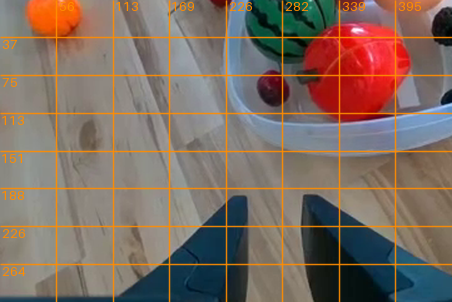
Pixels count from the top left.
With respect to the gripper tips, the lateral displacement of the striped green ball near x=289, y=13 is 23 millimetres right.
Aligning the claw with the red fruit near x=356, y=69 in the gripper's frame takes 60 millimetres right and 12 millimetres up.
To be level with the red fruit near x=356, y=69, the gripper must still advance 150 millimetres.
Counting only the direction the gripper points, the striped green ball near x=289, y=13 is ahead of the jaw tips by 190 millimetres.
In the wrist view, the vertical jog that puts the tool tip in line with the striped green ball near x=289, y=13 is 43 millimetres up.
